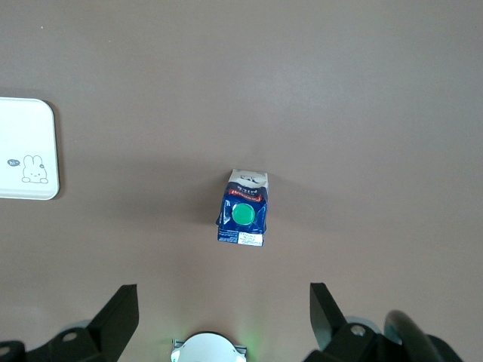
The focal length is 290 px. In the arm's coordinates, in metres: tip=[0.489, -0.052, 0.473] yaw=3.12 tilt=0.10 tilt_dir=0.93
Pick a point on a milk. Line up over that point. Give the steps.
Milk: pixel (243, 218)
Going straight down, the gripper lands at: (248, 166)
Offset right in the picture ≈ -0.003 m
Offset up in the picture ≈ -0.050 m
Picture right, in the arm's axes = (cos(yaw), sin(yaw)) = (cos(3.12), sin(3.12)) = (-1.000, 0.022)
Picture up, in the arm's axes = (-sin(yaw), cos(yaw)) = (-0.022, -1.000)
Move = offset right × picture right + offset up × picture up = -0.003 × (-1.000, 0.022) + (-0.050) × (-0.022, -1.000) = (0.004, 0.050) m
Target = tip + move = (0.489, -0.052) + (0.004, 0.050) = (0.493, -0.002) m
Distance to move = √(0.004² + 0.050²) = 0.050 m
Already lined up (within 0.02 m)? 0.050 ≥ 0.02, so no
